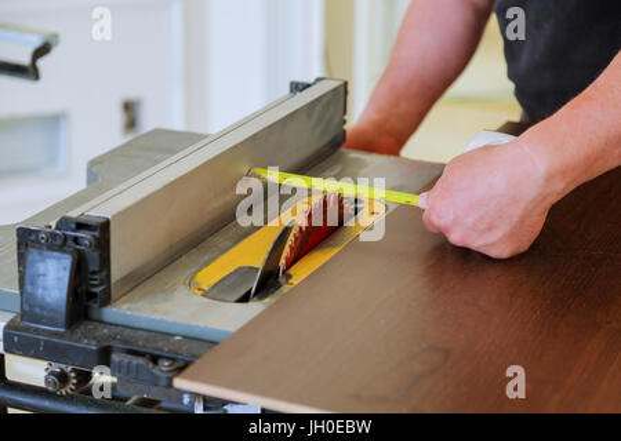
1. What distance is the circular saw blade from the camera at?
Looks like 1.38m.
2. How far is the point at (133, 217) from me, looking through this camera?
1.28m or so.
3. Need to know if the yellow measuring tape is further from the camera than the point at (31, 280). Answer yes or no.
Yes
